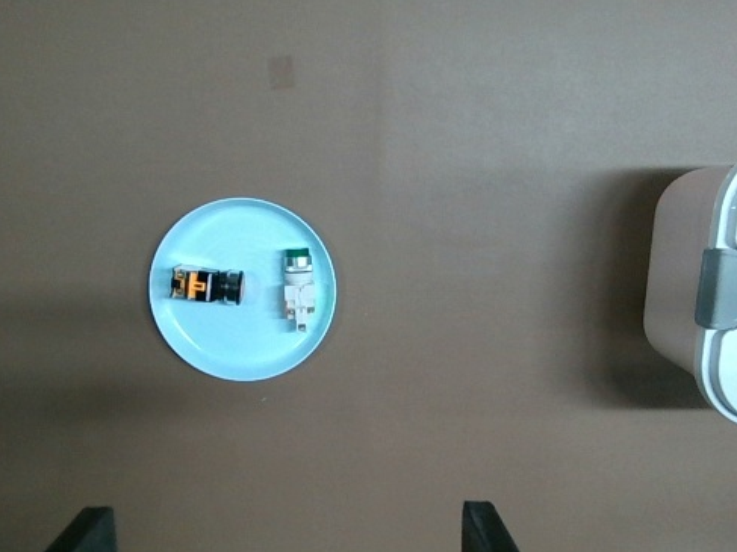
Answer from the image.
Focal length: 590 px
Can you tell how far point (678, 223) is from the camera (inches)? 22.0 inches
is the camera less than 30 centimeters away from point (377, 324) no
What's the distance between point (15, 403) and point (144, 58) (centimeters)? 37.9 centimeters
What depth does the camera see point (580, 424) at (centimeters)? 65.1 centimeters
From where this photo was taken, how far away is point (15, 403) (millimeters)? 588 millimeters
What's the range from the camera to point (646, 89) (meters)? 0.606 meters
